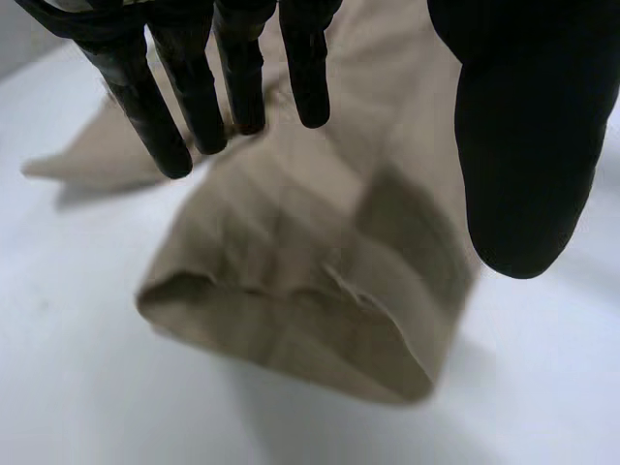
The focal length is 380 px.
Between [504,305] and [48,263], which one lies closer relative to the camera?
[504,305]

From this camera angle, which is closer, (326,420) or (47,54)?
(326,420)

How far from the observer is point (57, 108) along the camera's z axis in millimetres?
453

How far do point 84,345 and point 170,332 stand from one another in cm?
5.3

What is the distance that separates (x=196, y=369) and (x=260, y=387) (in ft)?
0.12

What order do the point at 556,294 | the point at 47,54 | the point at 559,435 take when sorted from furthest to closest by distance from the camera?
the point at 47,54 → the point at 556,294 → the point at 559,435

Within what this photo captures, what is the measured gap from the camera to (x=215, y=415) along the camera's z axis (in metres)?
0.18

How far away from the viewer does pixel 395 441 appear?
162mm

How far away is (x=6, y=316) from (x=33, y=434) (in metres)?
0.09

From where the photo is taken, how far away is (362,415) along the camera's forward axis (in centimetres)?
17.1

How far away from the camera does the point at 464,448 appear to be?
0.511 feet

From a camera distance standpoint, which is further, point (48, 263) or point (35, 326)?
point (48, 263)

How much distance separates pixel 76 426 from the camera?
19.0cm

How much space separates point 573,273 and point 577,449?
0.09 meters

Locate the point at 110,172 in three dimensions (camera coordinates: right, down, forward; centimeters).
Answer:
(-17.0, -5.4, 32.2)

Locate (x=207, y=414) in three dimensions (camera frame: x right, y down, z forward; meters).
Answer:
(-0.050, 0.086, 0.183)

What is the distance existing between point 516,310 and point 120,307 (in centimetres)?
22.3

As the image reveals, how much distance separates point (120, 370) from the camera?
0.20m

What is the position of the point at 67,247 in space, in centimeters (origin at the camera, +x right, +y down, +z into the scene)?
(-18.1, 0.9, 28.1)

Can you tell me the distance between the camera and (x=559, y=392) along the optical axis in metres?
0.16

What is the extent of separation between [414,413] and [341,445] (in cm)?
3.5

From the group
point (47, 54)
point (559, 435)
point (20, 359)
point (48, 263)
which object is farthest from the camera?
point (47, 54)

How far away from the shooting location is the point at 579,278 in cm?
19.2
